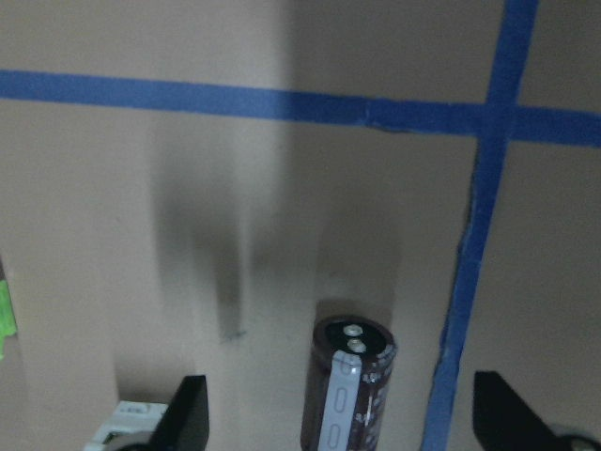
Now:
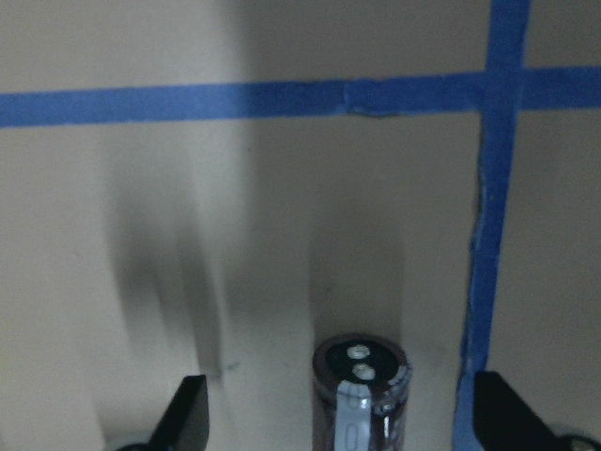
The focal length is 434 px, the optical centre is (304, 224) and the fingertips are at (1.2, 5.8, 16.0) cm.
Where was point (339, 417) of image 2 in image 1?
[332, 380]
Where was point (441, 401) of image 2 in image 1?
[419, 384]
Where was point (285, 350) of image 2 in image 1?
[289, 325]
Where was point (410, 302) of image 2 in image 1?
[402, 292]
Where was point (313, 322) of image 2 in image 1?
[315, 304]
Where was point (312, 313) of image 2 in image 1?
[316, 295]
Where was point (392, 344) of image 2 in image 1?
[382, 327]
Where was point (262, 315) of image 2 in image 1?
[274, 291]
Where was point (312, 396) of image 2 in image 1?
[307, 366]
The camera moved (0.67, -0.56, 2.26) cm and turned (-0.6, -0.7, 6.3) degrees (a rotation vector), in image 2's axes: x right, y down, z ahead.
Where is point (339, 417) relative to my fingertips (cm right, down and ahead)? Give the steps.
In image 1: (332, 380)
Lens distortion: small
With the camera's turn undone = (332, 380) rotated by (0.6, 0.7, -6.3) degrees = (354, 371)
Disparity in y = 371 - 417 = -46 px
Pixels from centre = 371 - 224 = 147 px
Depth = (focal length * move down - pixels from centre * move ahead) / disparity = (434 * (-0.56) - 147 * 2.26) / (-46) = (-243.04 - 332.22) / (-46) = -575.26 / (-46) = 12.5 cm
Right of the camera = (x - centre x) * depth / focal length = (339 - 304) * 12.5 / 434 = 1.0 cm
Down from the camera = (y - centre y) * depth / focal length = (417 - 224) * 12.5 / 434 = 5.6 cm
Offset = (right, down, depth) - fingertips = (1.0, 5.6, 12.5) - (1.2, 5.8, 16.0) = (-0.2, -0.2, -3.5) cm
Between the fingers? maybe
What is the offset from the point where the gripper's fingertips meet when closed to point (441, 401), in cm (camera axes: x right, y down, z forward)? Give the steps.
In image 1: (419, 384)
Lens distortion: small
With the camera's turn undone = (419, 384) rotated by (0.6, 0.7, -6.3) degrees = (441, 366)
Disparity in y = 366 - 401 = -35 px
Pixels from centre = 366 - 224 = 142 px
Depth = (focal length * move down - pixels from centre * move ahead) / disparity = (434 * (-0.56) - 142 * 2.26) / (-35) = (-243.04 - 320.92) / (-35) = -563.96 / (-35) = 16.1 cm
Right of the camera = (x - centre x) * depth / focal length = (441 - 304) * 16.1 / 434 = 5.1 cm
Down from the camera = (y - centre y) * depth / focal length = (401 - 224) * 16.1 / 434 = 6.6 cm
Offset = (right, down, depth) - fingertips = (5.1, 6.6, 16.1) - (1.2, 5.8, 16.0) = (3.9, 0.8, 0.1) cm
Between the fingers? maybe
